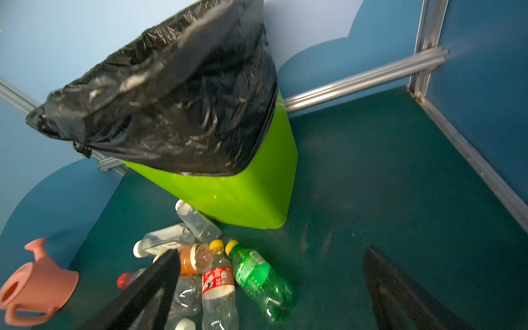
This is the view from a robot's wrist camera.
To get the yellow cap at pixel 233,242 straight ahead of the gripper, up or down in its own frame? To aim directly at the yellow cap at pixel 233,242, the end effector must shift, in its own frame, down.
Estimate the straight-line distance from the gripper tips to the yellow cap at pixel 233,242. That's about 34.0 cm.
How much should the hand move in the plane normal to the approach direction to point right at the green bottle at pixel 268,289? Move 0.9 cm to the right and 24.7 cm down.
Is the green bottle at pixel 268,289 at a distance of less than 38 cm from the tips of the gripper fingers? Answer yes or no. Yes.
